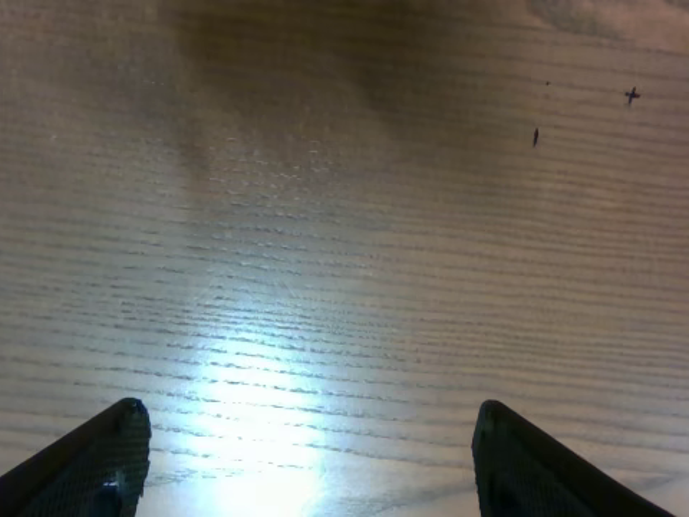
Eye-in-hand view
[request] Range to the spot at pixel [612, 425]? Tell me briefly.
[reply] Relative to the camera, the spot at pixel [612, 425] sits at a depth of 0.216 m.
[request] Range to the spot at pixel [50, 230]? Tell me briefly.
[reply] Relative to the camera, the spot at pixel [50, 230] sits at a depth of 0.151 m.
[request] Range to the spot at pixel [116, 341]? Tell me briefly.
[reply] Relative to the camera, the spot at pixel [116, 341] sits at a depth of 0.165 m.
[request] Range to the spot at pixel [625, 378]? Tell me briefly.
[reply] Relative to the camera, the spot at pixel [625, 378] sits at a depth of 0.210 m.
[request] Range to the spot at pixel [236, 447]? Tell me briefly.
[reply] Relative to the camera, the spot at pixel [236, 447] sits at a depth of 0.185 m.
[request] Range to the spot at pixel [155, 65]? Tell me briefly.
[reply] Relative to the camera, the spot at pixel [155, 65] sits at a depth of 0.145 m.
